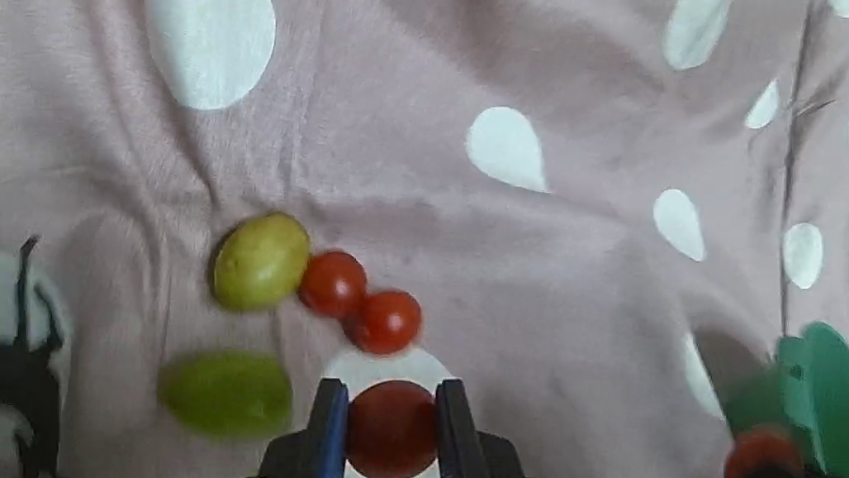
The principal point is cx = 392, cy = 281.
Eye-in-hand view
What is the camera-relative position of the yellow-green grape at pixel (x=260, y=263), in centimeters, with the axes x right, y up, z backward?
(-5.2, 0.2, -18.9)

